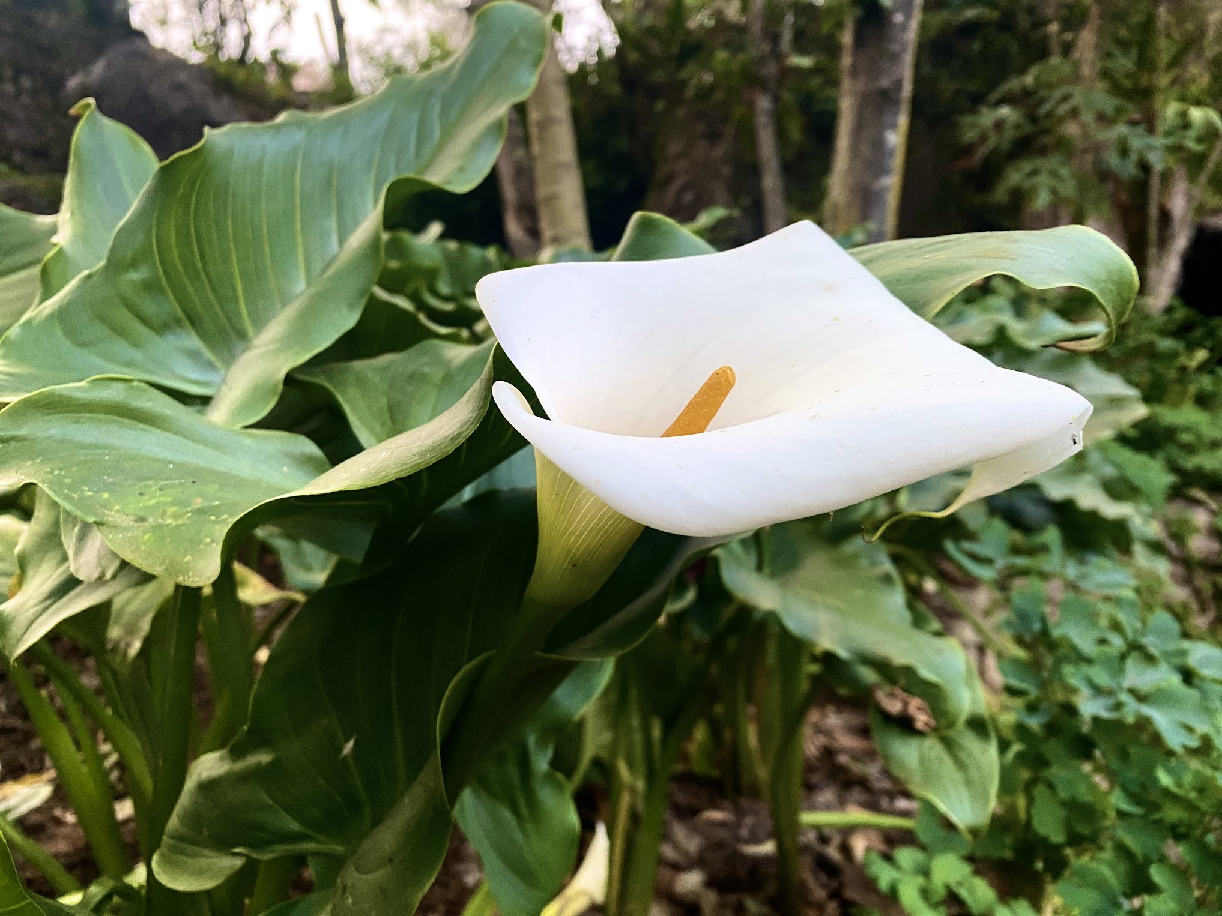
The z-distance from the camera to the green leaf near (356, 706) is 26.7 cm.
